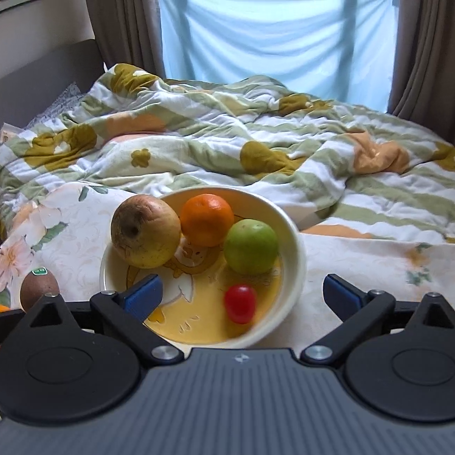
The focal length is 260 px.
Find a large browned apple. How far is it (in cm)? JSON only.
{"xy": [144, 236], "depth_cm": 21.8}
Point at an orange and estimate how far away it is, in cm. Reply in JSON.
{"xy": [207, 220], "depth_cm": 25.3}
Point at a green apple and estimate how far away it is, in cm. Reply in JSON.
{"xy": [251, 245], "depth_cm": 22.9}
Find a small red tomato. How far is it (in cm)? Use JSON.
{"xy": [240, 302], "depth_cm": 20.5}
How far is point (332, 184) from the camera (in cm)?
58.6
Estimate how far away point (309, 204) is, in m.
0.52
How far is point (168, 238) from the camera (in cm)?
22.6
